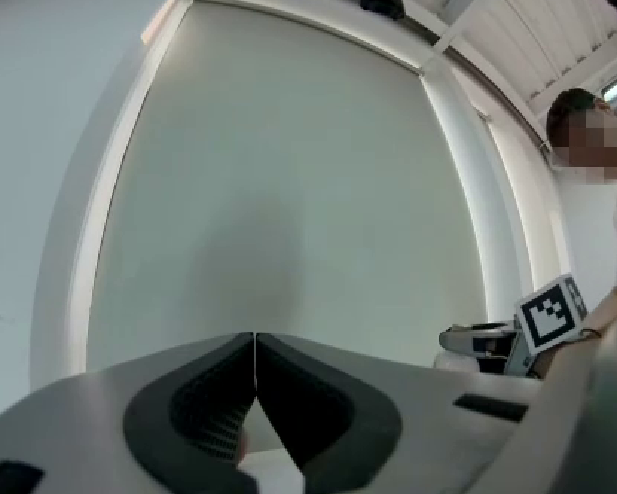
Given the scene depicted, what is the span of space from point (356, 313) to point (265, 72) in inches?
36.07

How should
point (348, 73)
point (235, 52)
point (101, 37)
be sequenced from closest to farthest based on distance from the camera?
1. point (101, 37)
2. point (235, 52)
3. point (348, 73)

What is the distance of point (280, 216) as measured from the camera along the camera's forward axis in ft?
1.98

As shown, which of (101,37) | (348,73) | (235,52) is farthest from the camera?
(348,73)

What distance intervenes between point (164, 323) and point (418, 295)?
78.4 centimetres

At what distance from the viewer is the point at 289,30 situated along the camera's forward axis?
87.2 cm

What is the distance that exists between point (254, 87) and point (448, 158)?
3.482 feet

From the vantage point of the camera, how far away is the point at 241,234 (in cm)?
54.5

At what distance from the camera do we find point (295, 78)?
0.78 metres

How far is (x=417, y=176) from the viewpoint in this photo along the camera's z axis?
93.8 centimetres

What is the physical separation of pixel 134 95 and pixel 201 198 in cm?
40.8

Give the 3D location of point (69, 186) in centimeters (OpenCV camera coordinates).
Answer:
(-45.5, -10.9, 26.9)

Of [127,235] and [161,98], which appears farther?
[161,98]

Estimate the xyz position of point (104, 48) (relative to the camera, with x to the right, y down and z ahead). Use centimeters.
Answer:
(-52.8, -55.0, 31.0)

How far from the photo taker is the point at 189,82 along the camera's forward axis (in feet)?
1.86

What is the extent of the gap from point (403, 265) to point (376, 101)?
2.537 ft

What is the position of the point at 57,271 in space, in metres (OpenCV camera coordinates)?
(-0.459, 0.062, 0.259)

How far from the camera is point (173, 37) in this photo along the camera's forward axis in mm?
575

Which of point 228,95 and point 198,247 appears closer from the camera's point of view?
point 198,247

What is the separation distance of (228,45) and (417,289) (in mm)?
1201

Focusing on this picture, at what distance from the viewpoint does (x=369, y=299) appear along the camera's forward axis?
2.224ft

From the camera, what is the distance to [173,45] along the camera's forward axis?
0.57 m

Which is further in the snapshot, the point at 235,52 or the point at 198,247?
the point at 235,52
